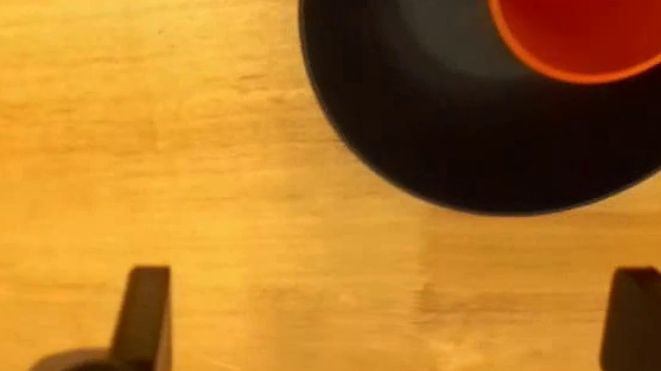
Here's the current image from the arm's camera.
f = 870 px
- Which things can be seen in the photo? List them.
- Black dish, orange-red cup, wooden surface, gripper fingers
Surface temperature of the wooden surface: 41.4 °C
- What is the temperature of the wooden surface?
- 41.4 °C
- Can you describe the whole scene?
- The camera looks down on a yellowish wood-grain surface that is mostly bare. A round black dish holding an orange-red cup is cut off by the top right of the view. Dark gripper fingers poke in at the bottom left and bottom right.
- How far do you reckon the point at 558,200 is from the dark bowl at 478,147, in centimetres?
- I get 4.2 cm.
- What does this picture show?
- A robot gripper's view of a round black dish with an orange-red cup in it, on a light wooden surface.
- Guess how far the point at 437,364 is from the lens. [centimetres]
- About 48.9 cm from the camera.
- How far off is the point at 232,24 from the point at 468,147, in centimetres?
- Estimated: 12.3 cm.
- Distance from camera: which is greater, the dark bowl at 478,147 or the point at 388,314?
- The point at 388,314 is further away.
